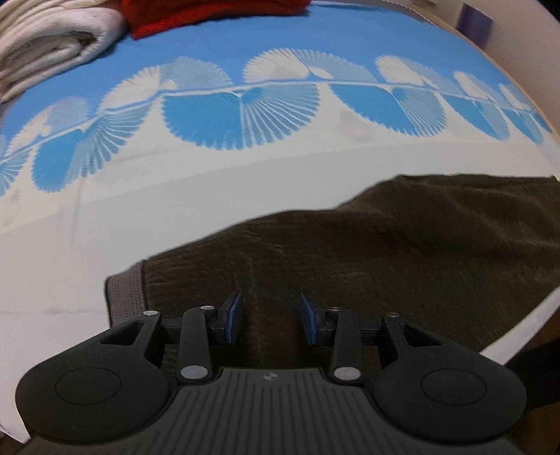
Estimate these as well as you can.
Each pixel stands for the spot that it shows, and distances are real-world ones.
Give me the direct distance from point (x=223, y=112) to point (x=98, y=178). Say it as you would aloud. nine inches
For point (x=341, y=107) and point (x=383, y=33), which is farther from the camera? point (x=383, y=33)
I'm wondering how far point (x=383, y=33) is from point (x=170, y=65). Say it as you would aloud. twenty-seven inches
